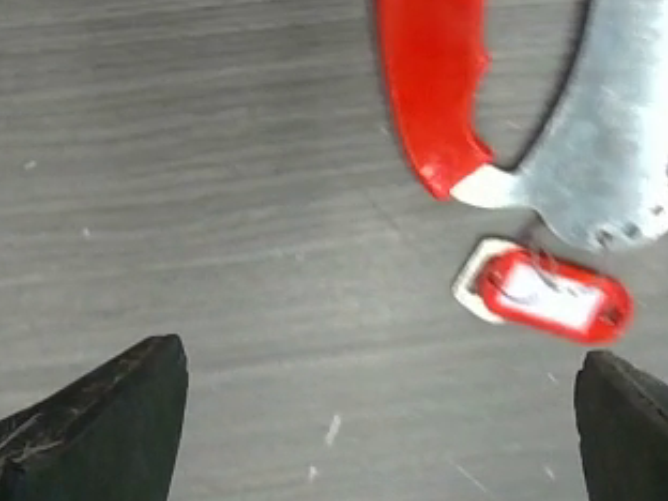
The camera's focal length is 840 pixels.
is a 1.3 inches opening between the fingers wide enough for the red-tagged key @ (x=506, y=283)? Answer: Yes.
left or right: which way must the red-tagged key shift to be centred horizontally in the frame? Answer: left
